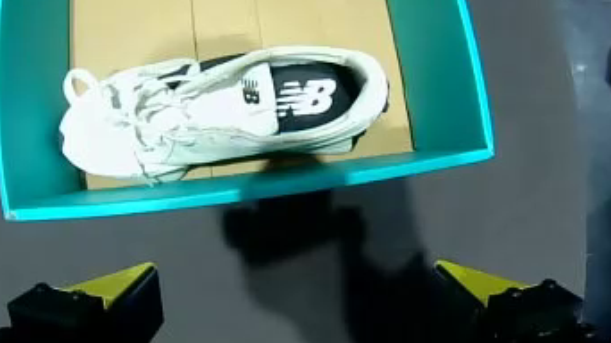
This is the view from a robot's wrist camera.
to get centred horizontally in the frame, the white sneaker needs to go right.
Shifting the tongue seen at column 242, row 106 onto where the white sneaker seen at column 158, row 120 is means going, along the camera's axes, 6.7 cm to the left, 1.0 cm down and 0.6 cm forward.
